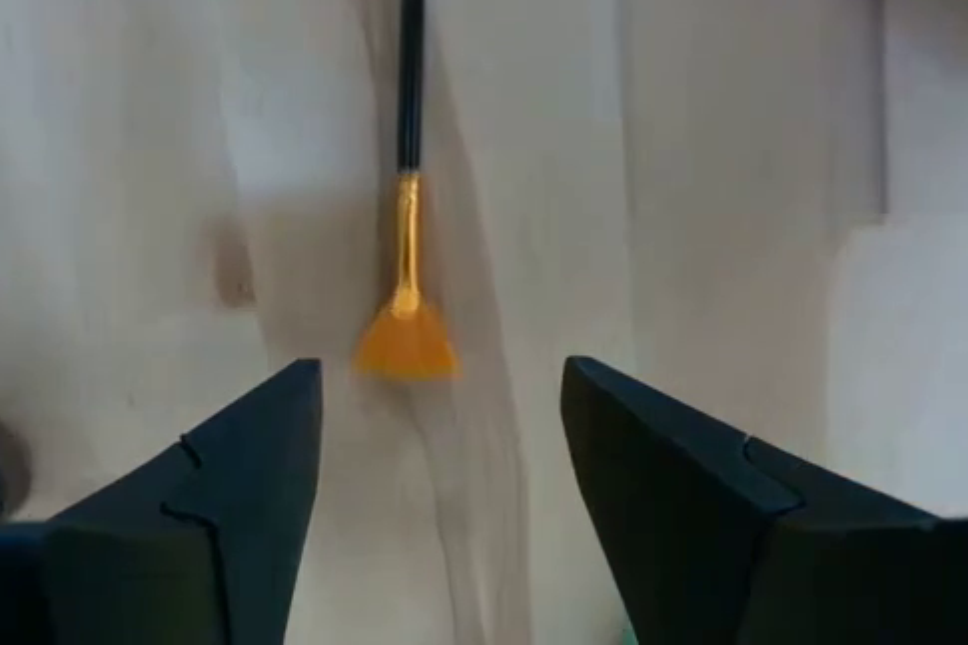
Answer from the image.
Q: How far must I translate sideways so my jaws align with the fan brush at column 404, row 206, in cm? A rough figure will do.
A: 1 centimetre left.
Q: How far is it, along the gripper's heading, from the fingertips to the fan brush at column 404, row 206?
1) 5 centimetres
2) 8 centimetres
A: 1
